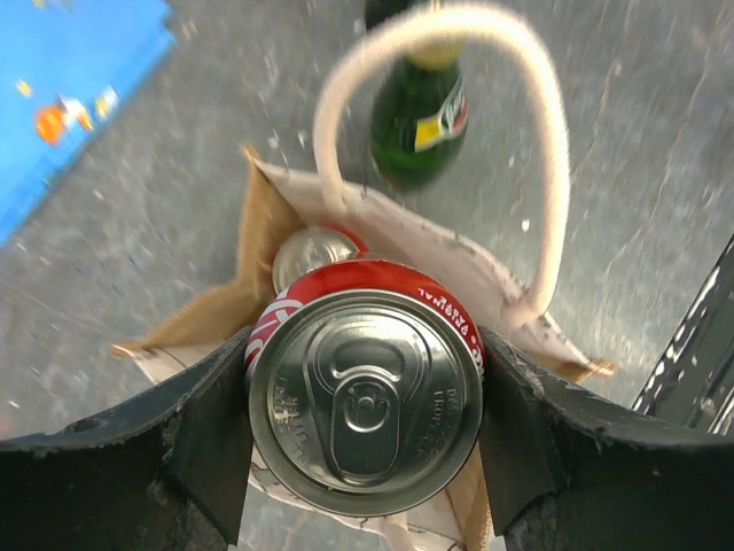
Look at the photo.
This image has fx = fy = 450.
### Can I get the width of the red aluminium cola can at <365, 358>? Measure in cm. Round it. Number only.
6

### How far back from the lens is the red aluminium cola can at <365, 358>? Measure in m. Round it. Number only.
0.11

